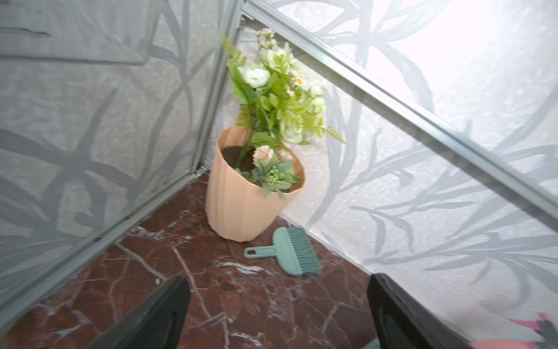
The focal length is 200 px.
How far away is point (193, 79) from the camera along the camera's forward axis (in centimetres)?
41.7

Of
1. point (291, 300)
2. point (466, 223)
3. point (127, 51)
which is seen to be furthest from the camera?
point (466, 223)

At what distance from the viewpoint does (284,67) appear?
31.3cm

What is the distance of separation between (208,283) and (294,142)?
286mm

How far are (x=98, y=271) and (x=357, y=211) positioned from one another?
55.8cm

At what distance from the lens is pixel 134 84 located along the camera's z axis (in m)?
0.299

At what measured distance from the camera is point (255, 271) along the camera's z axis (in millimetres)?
417

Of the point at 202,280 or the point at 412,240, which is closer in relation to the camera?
the point at 202,280

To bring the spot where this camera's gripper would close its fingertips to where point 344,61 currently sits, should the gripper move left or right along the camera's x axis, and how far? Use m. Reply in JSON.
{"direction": "right", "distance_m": 0.127}

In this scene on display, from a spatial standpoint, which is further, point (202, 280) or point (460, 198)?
point (460, 198)

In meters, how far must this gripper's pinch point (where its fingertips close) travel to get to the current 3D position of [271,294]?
0.352

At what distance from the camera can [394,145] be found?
0.451m

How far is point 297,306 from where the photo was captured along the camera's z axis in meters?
0.406

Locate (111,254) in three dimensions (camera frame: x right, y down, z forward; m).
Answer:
(-0.275, 0.125, 0.322)

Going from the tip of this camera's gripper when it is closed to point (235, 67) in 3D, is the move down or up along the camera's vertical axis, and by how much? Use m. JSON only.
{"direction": "up", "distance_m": 0.207}

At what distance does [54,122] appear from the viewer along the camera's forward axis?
231 mm

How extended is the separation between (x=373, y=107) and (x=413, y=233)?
0.343 m

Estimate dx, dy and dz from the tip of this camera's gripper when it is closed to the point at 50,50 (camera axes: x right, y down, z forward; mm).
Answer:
(-230, -167, 101)

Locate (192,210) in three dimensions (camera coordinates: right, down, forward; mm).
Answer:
(-197, 80, 452)

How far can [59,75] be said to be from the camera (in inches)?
8.39

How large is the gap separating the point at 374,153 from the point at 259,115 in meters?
0.307

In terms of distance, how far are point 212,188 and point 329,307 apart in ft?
1.168

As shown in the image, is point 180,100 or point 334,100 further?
point 334,100

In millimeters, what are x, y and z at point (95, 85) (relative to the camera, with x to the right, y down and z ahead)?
(-234, -106, 250)

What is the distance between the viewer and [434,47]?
1.182ft

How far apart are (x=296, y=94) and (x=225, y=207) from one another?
0.229 meters

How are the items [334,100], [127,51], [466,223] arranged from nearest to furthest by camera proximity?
[127,51] → [334,100] → [466,223]
